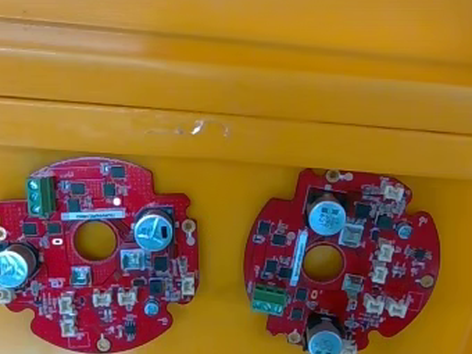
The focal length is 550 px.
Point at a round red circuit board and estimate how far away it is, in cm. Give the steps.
Position in the image: (389, 264)
Opposite edges: (266, 328), (411, 196)
Apparent size = √((411 - 266)² + (328 - 196)²) = 196 px
Real size ≈ 9.3 cm
Depth = focal length × real size / apparent size = 550 × 9.3 / 196 = 26.1 cm
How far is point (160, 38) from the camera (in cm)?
22.1
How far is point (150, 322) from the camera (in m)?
0.255
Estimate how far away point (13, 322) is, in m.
0.267
